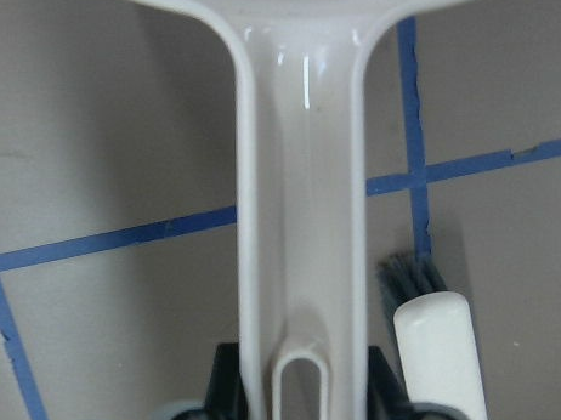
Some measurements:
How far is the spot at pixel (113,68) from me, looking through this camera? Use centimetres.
27.4 centimetres
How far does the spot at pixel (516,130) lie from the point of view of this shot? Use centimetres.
31.7 centimetres
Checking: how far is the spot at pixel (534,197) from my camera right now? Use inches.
12.8 inches
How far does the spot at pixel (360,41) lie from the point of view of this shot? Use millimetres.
157 millimetres
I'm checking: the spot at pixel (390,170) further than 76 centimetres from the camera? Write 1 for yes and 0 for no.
0
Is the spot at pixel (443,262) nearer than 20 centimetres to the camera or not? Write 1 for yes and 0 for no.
0
